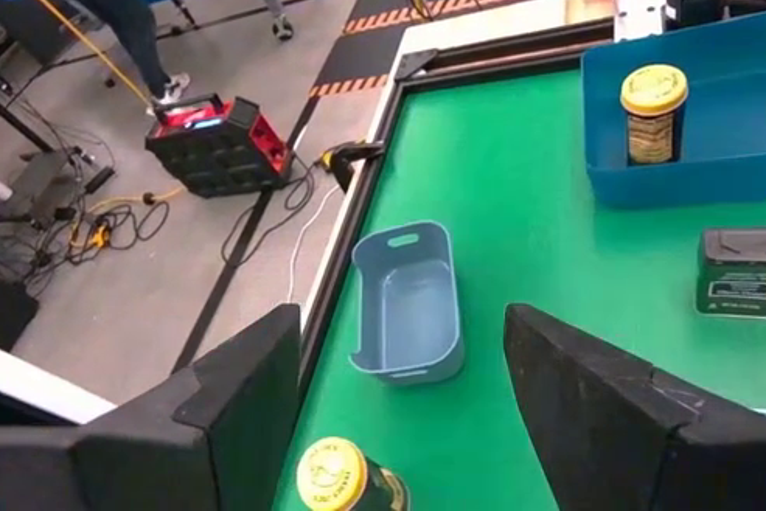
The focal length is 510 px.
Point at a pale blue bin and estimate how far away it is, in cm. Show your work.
Location: (409, 302)
Endpoints: (360, 308), (458, 298)
Size in the image = √((458 - 360)² + (308 - 298)²) = 99 px
True size ≈ 9.9 cm
Depth = focal length · true size / size in the image = 510 · 9.9 / 99 = 51.0 cm
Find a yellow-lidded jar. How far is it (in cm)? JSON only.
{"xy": [341, 477], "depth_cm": 33.9}
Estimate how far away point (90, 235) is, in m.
2.594
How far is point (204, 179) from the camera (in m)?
2.225
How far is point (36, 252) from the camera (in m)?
2.644
